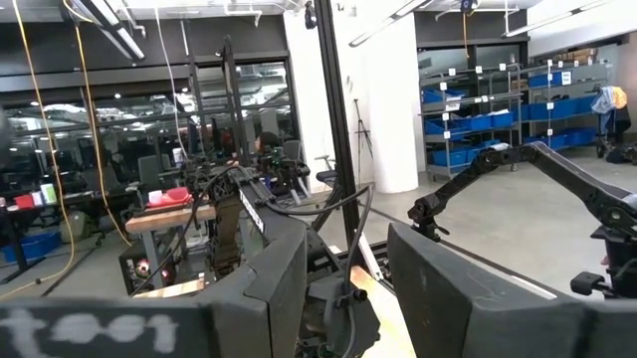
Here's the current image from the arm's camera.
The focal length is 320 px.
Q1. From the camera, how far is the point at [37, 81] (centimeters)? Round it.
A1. 386cm

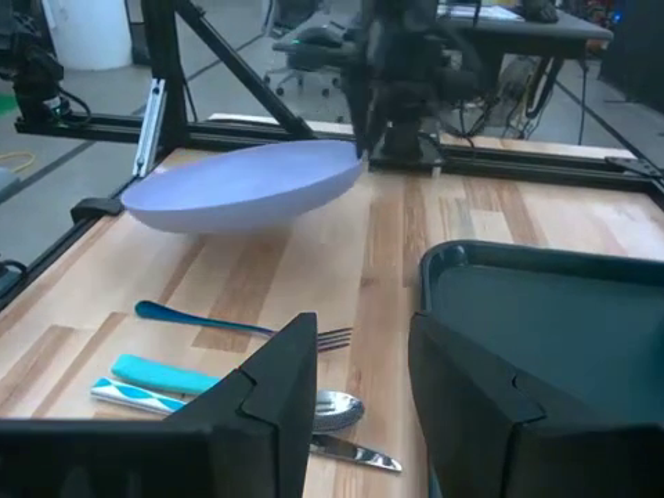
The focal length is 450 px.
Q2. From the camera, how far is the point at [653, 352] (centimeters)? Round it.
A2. 40cm

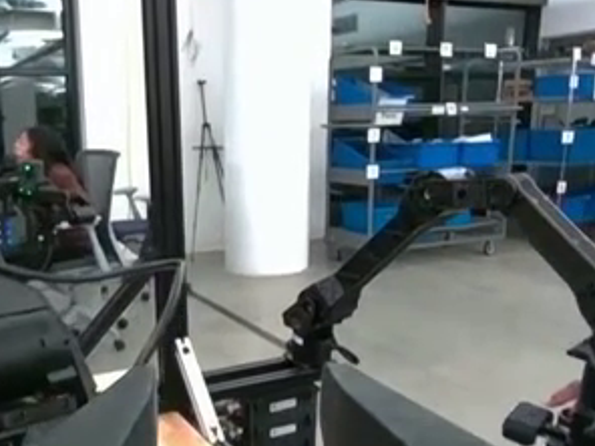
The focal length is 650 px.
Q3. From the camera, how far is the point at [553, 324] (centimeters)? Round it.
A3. 427cm

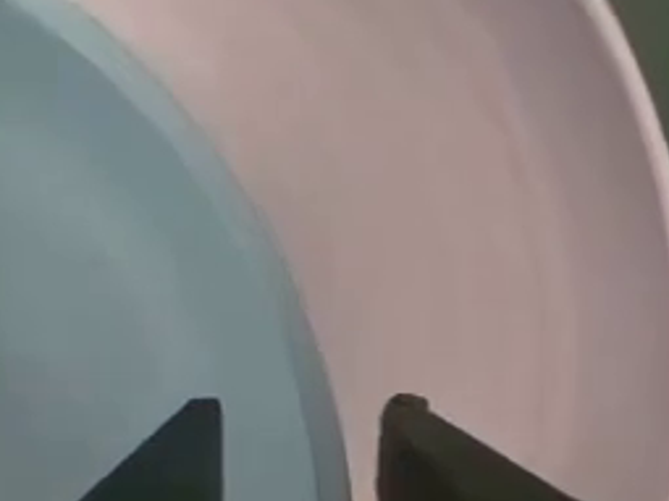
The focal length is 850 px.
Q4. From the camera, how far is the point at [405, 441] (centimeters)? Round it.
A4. 9cm

